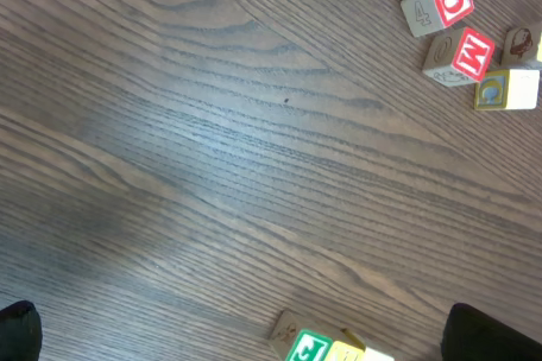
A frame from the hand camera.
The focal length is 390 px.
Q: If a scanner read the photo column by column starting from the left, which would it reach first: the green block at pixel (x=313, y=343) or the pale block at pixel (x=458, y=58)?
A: the green block
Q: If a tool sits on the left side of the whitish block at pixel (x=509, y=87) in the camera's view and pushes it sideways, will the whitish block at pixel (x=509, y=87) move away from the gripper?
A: yes
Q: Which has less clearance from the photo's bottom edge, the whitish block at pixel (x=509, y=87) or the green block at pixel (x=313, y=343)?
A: the green block
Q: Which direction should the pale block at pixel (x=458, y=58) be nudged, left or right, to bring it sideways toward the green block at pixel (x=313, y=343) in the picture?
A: left
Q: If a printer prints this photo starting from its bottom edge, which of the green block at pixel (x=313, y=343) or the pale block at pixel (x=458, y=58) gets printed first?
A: the green block
